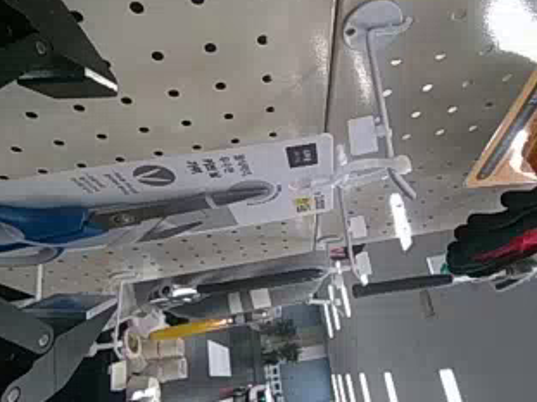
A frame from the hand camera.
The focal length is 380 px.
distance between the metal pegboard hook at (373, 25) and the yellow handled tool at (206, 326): 39.3 centimetres
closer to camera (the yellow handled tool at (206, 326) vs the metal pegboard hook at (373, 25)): the metal pegboard hook
